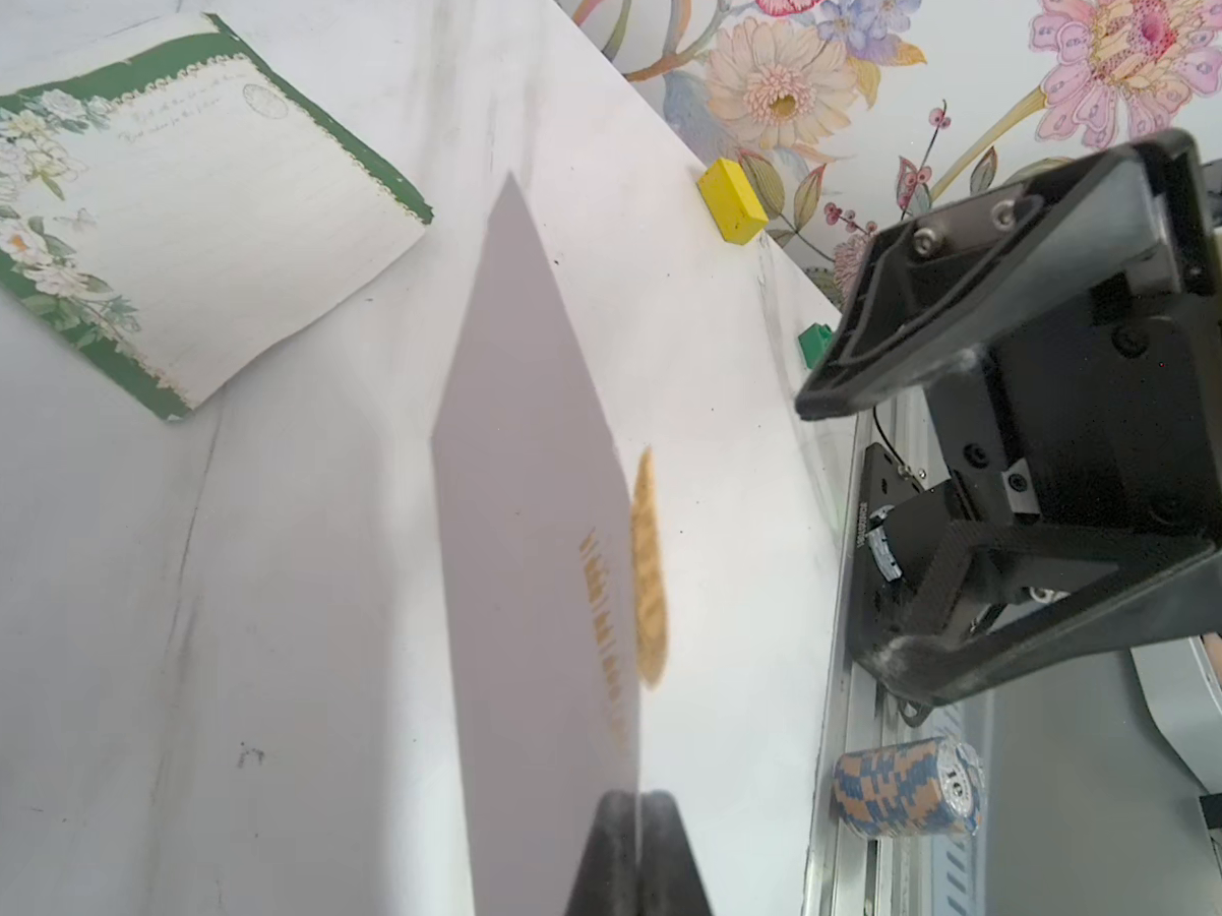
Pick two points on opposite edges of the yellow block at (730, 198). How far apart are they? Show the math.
Physical size ≈ 6.6 cm
Edges: (712, 165), (752, 238)
Size in pixels = √((752 - 712)² + (238 - 165)²) = 83 px
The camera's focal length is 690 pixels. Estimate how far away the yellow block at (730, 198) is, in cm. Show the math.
Distance = focal length · physical size / size in pixels = 690 · 6.6 / 83 = 54.9 cm
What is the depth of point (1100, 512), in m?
0.176
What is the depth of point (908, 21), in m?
0.575
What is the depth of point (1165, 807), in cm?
60.9
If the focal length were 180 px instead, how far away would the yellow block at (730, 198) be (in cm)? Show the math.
Distance = focal length · physical size / size in pixels = 180 · 6.6 / 83 = 14.3 cm
